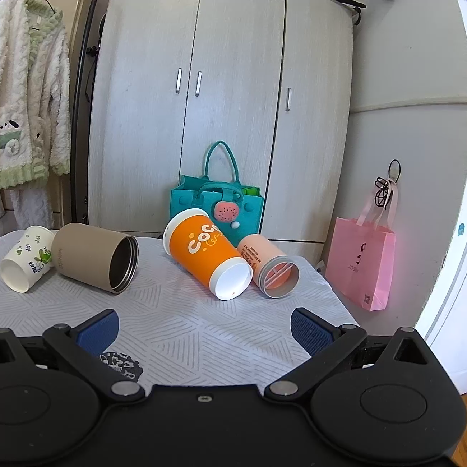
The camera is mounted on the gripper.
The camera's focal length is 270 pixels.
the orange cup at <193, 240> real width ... 7 centimeters.
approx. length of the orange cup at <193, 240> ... 15 centimeters.
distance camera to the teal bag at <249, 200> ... 81 centimeters.
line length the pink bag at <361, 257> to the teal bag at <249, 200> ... 44 centimeters.
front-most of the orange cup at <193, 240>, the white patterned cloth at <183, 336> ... The white patterned cloth.
